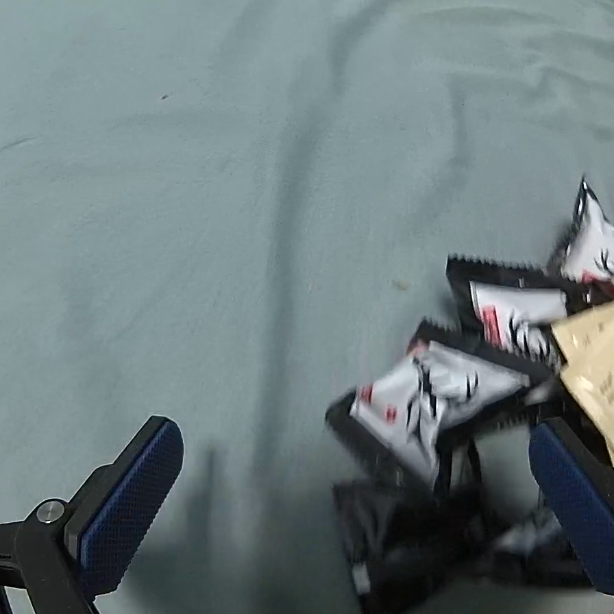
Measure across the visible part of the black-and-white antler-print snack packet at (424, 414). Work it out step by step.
Physical span ≈ 6.0 cm
Opposite edges: (366, 470), (496, 347)
Span in the image = √((496 - 366)² + (470 - 347)²) = 179 px
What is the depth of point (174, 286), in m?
0.155
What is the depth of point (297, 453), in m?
0.140
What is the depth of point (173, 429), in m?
0.104
